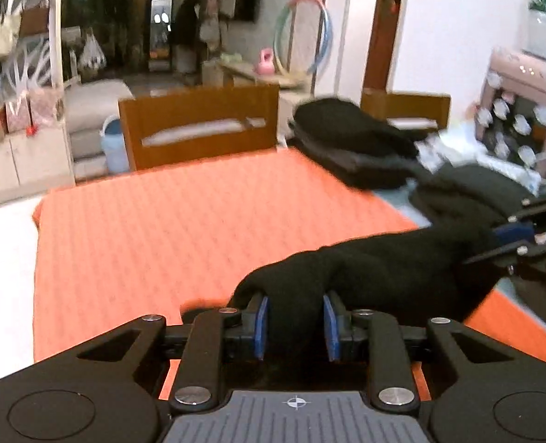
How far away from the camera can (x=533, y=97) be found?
672mm

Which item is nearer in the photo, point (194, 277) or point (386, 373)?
point (386, 373)

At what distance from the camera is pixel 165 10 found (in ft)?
13.247

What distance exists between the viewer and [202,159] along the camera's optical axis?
33.82 inches

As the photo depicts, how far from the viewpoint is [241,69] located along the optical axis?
11.399 feet

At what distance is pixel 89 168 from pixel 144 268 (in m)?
2.203

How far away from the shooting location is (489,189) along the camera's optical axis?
0.472 m

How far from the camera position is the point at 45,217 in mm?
489

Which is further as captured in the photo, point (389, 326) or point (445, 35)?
point (445, 35)

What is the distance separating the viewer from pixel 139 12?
3.837 meters

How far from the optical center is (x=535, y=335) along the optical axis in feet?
1.156

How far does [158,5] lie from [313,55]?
2667 mm

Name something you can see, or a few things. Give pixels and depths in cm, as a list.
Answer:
- table (190, 224): 51.5 cm

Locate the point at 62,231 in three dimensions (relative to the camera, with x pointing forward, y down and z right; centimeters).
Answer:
(46.6, 1.7, -32.8)

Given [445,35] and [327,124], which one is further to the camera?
[445,35]

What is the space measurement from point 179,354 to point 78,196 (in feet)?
1.855

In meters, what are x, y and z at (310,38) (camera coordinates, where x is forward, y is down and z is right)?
(2.907, -1.718, 0.328)

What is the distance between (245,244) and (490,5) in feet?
3.816
